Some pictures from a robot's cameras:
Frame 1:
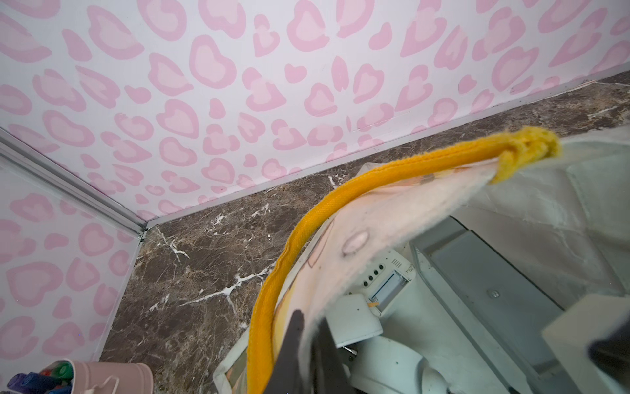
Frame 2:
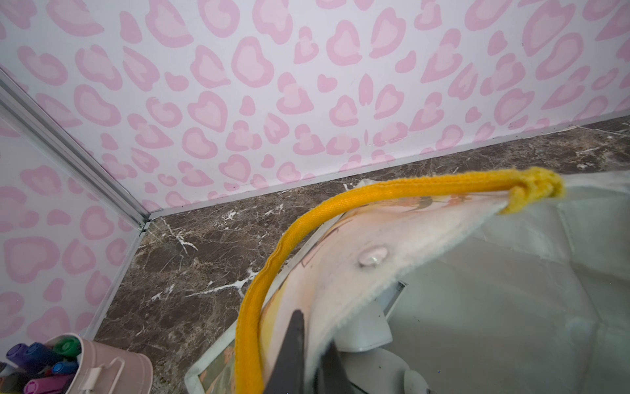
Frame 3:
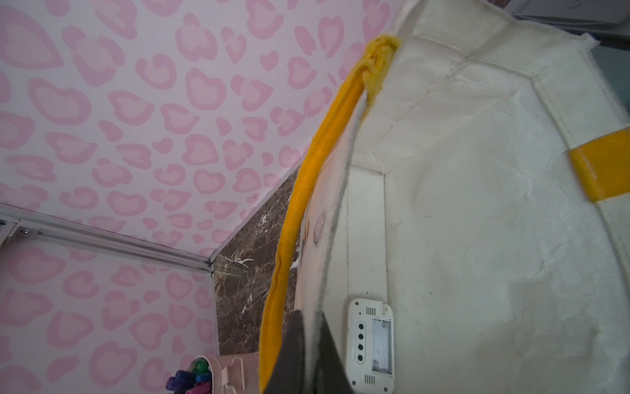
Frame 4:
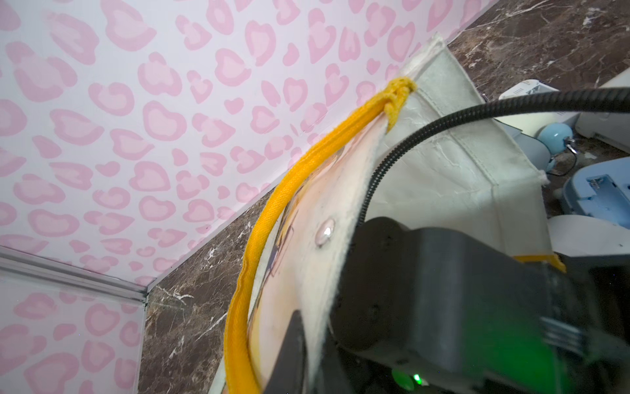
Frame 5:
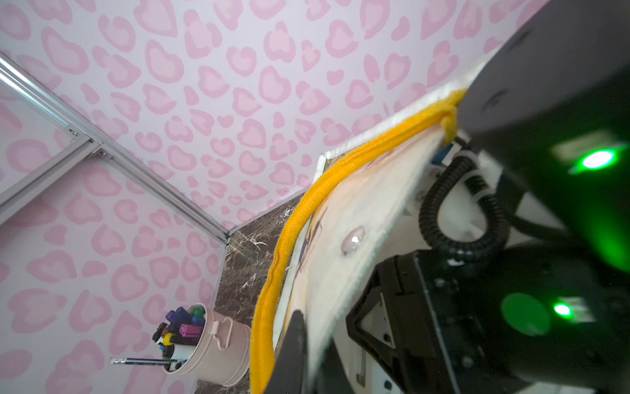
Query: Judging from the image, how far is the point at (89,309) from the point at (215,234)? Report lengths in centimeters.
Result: roughly 33.4cm
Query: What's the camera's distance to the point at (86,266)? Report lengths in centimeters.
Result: Approximately 42.4cm.
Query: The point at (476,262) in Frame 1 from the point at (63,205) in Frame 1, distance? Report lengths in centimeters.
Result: Roughly 71.7cm in a straight line.
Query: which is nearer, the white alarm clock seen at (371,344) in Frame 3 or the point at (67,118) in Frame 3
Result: That would be the white alarm clock seen at (371,344) in Frame 3.
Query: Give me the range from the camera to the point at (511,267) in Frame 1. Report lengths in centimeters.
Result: It's 16.1cm away.
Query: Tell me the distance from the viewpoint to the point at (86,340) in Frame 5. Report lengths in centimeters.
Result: That's 38.5cm.
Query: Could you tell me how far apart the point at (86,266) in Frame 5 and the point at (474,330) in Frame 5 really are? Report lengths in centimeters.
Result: Just about 60.3cm.
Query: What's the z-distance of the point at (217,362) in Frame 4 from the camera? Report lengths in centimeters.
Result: About 38.3cm from the camera.
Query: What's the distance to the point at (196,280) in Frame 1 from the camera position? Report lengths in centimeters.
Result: Roughly 42.9cm.
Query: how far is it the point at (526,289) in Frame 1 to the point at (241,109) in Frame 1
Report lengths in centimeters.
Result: Straight line: 43.2cm.
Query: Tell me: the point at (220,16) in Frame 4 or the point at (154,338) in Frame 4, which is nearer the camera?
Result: It's the point at (220,16) in Frame 4.
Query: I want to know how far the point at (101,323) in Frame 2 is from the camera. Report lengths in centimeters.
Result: Looks like 39.3cm.
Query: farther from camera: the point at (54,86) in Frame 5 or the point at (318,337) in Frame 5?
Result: My answer is the point at (54,86) in Frame 5.
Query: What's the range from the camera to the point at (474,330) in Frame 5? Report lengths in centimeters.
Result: 10.5cm, roughly.
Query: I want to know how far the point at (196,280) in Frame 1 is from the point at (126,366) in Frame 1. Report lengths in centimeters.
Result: It comes to 14.3cm.
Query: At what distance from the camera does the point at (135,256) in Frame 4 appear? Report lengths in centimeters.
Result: 56.0cm or so.
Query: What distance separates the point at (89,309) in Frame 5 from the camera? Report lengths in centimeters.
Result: About 40.4cm from the camera.
